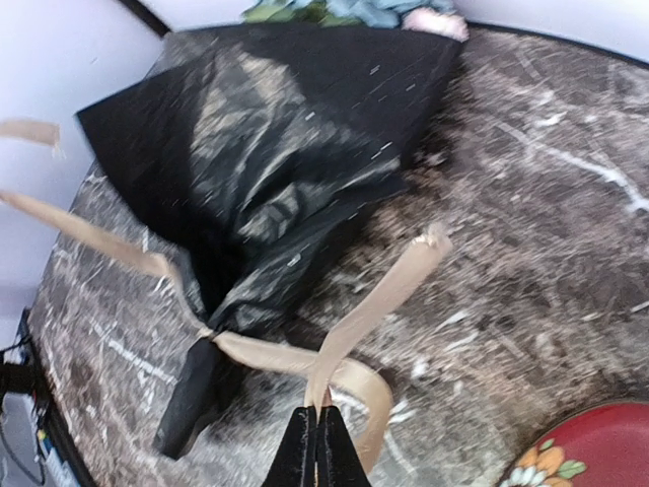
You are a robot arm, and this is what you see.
Q1. Depth order question: does the surface at [298, 414] come after the surface at [528, 135] going away from the camera?
[1] No
[2] Yes
A1. 1

Q2. depth from camera for the black paper located at [304, 122]
[1] 32.3 cm
[2] 9.5 cm
[3] 14.3 cm
[4] 21.5 cm
A2. 4

Q3. What distance separates the black paper located at [304, 122] from the surface at [135, 182]?
[1] 7.3 cm
[2] 4.2 cm
[3] 12.8 cm
[4] 2.4 cm
A3. 3

Q4. What depth does the camera see the surface at [326, 475] at?
[1] 10.7 cm
[2] 6.0 cm
[3] 1.9 cm
[4] 3.4 cm
A4. 2

